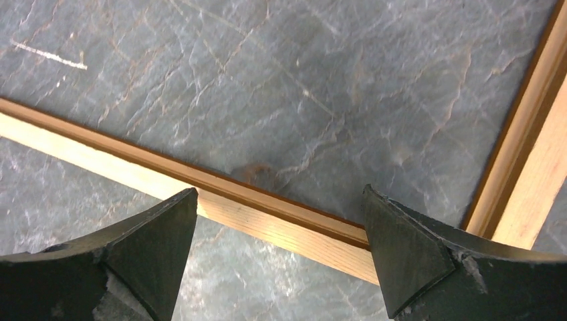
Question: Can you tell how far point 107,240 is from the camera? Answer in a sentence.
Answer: I'd say 8 centimeters.

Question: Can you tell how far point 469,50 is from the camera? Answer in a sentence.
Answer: I'd say 13 centimeters.

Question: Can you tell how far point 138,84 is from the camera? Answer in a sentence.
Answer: I'd say 18 centimeters.

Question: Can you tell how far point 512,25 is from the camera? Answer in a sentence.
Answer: I'd say 13 centimeters.

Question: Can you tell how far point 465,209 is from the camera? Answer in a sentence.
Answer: I'd say 14 centimeters.

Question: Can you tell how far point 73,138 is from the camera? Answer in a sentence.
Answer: I'd say 19 centimeters.

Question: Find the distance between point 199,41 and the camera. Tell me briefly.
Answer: 17 centimeters or so.

